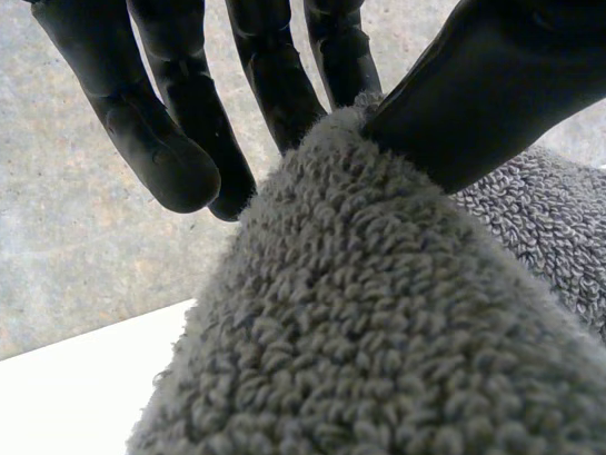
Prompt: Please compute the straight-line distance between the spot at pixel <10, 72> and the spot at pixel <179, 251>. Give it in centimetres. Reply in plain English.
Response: Around 29.8 cm.

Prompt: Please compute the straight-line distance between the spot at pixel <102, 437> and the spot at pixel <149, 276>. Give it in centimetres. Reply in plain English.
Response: Around 27.0 cm.

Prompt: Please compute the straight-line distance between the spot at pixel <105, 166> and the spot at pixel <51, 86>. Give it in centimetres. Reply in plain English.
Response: Around 11.3 cm.

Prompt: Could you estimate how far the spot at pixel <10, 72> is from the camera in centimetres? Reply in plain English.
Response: It's 52.6 cm away.

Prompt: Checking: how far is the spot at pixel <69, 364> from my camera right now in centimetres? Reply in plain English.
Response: The depth is 51.7 cm.

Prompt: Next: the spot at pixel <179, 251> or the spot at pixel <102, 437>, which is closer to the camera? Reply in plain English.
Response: The spot at pixel <102, 437> sits closer.

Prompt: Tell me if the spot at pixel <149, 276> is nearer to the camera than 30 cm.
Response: no

